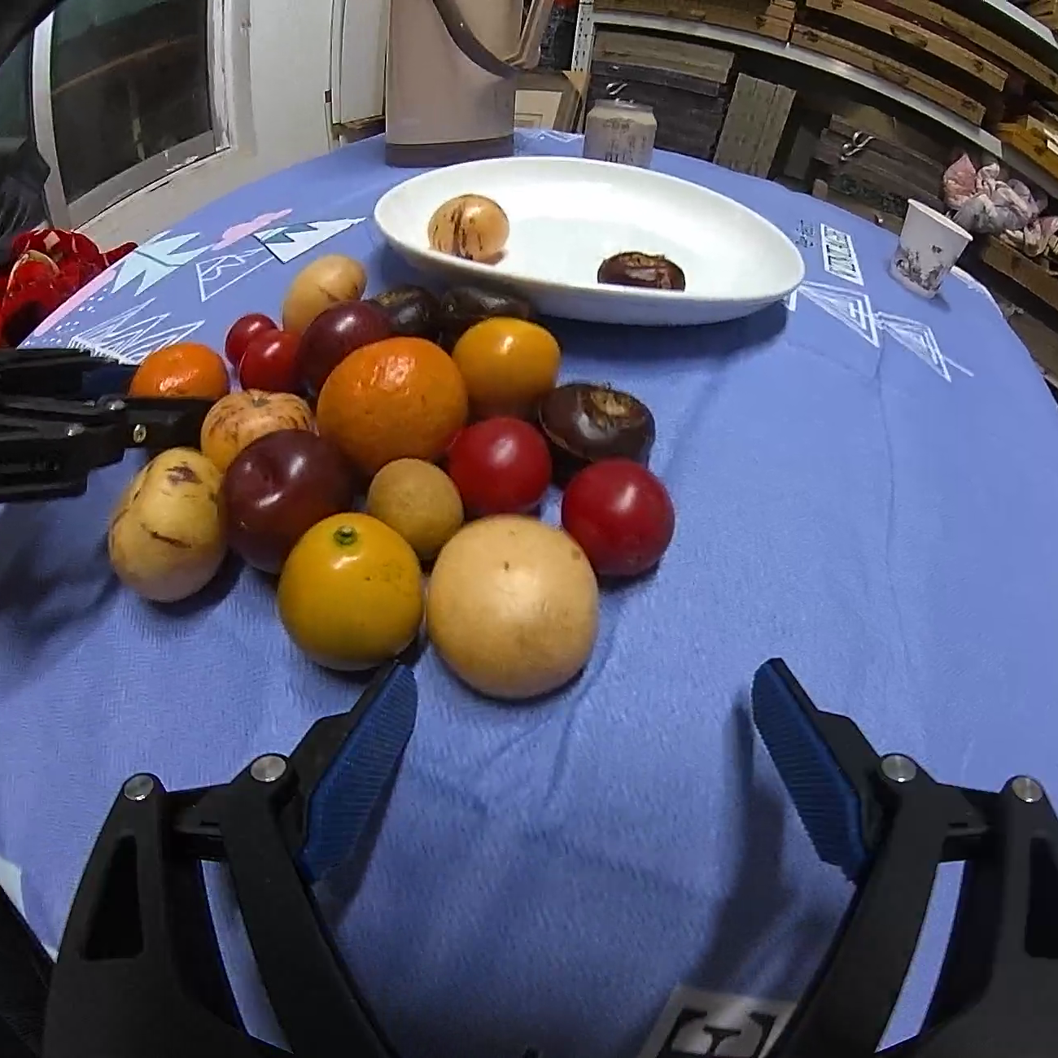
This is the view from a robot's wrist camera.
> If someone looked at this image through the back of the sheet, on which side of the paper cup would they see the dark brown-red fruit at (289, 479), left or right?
right
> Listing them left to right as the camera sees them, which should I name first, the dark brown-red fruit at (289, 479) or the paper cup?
the dark brown-red fruit
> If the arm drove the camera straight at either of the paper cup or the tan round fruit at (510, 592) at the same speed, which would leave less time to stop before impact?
the tan round fruit
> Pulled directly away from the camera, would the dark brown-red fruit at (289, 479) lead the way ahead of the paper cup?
no
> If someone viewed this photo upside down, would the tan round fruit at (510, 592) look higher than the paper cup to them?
yes
